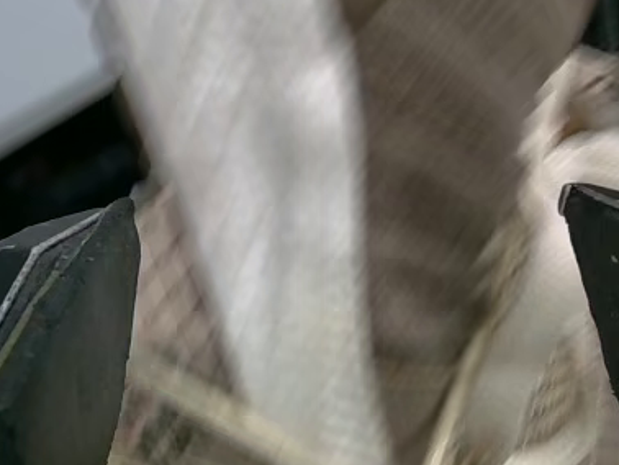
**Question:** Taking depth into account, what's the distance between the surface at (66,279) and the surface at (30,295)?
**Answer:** About 5 mm.

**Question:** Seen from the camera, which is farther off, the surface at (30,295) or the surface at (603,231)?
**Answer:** The surface at (603,231).

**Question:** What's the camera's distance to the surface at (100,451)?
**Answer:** About 81 mm.

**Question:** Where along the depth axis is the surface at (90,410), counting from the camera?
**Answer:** About 77 mm.

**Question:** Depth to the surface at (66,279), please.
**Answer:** About 71 mm.

